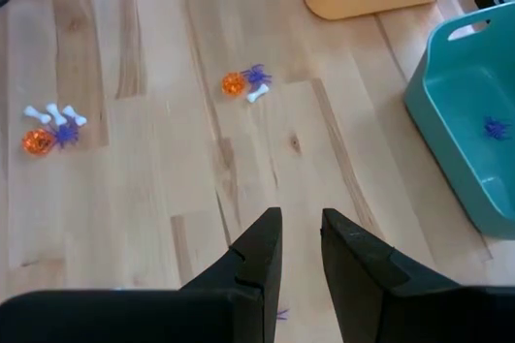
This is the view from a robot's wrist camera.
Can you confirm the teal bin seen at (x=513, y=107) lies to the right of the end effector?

Yes

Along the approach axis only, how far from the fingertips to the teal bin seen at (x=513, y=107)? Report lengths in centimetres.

24

